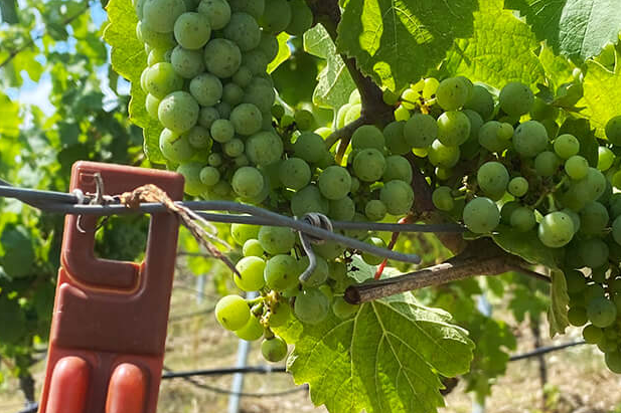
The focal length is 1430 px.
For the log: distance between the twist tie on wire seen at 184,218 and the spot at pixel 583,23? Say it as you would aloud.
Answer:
eight inches
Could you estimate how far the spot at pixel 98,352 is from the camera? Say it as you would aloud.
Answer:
twenty-two inches
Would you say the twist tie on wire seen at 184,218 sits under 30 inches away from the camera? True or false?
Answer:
true
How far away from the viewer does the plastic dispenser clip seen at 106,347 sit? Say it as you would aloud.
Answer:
twenty-two inches
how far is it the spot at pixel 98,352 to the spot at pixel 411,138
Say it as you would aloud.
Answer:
seven inches
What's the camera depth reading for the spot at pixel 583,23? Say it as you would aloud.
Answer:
twenty-five inches
